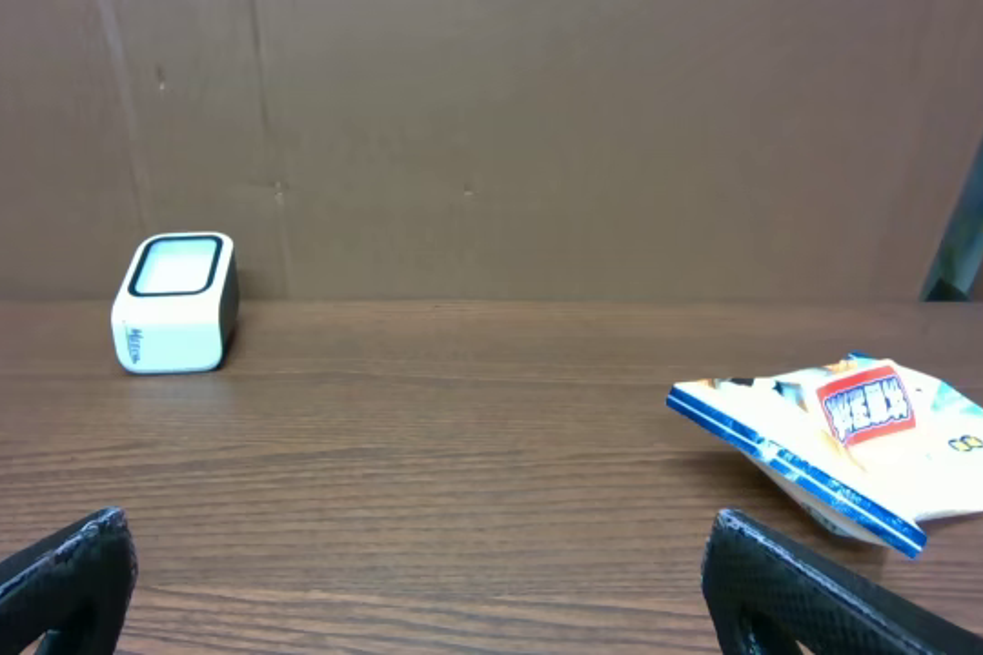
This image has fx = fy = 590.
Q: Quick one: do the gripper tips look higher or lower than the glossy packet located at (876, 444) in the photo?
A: In the photo, the gripper tips appear lower than the glossy packet located at (876, 444).
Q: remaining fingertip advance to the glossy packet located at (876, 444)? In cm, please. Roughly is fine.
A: 22cm or so.
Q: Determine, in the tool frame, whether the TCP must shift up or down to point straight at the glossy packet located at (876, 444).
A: In the tool frame, the vertical direction toward the glossy packet located at (876, 444) is down.
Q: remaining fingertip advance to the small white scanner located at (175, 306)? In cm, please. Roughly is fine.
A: 38cm or so.
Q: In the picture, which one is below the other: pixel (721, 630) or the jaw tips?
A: Pixel (721, 630) appears below the jaw tips in the picture.
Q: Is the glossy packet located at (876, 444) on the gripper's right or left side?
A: Looks like right.
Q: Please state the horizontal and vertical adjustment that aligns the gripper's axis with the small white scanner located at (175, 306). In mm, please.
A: The alignment correction needed for the small white scanner located at (175, 306) in the tool frame is 203mm left and 119mm down.
